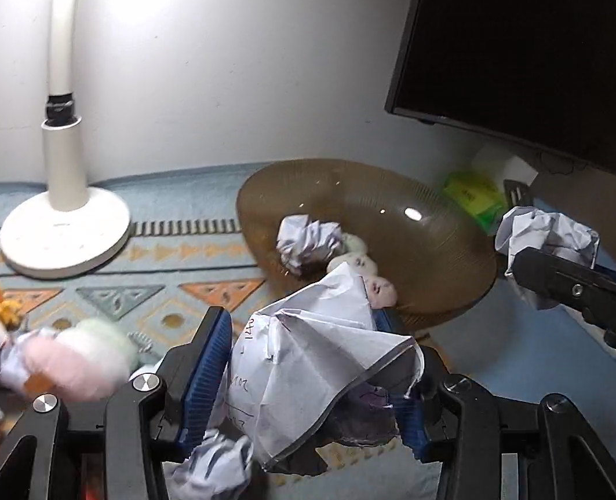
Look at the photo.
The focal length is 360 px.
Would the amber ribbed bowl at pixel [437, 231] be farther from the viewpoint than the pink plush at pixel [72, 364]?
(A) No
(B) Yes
(B)
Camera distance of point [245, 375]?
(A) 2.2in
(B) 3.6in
(B)
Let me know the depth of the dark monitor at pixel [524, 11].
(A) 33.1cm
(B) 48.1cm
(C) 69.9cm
(A)
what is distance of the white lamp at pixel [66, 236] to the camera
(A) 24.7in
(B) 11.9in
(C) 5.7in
(B)
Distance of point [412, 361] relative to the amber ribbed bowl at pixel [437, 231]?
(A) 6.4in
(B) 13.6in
(B)
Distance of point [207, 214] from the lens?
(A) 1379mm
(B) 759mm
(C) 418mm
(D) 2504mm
(C)
